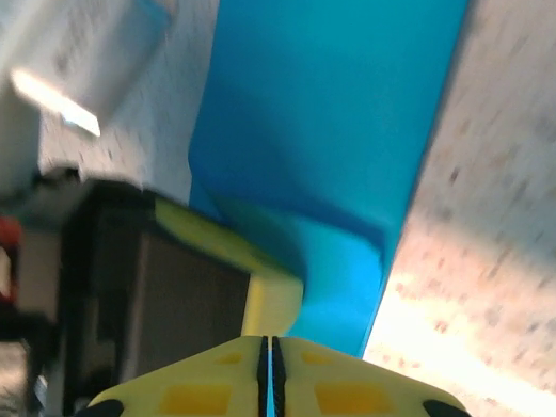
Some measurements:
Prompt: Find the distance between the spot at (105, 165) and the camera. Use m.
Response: around 0.223m

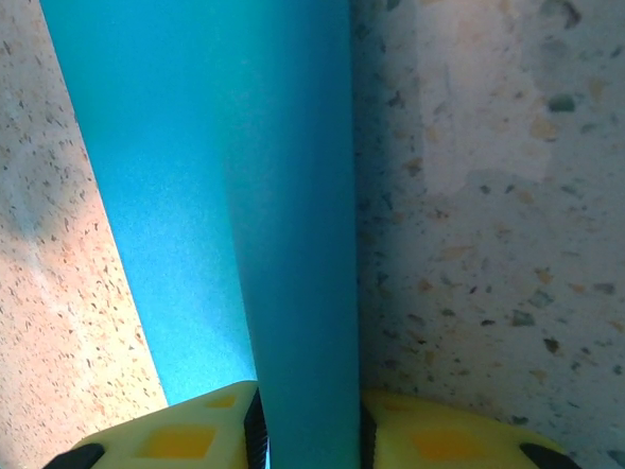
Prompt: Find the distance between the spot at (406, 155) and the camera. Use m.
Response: around 0.066m

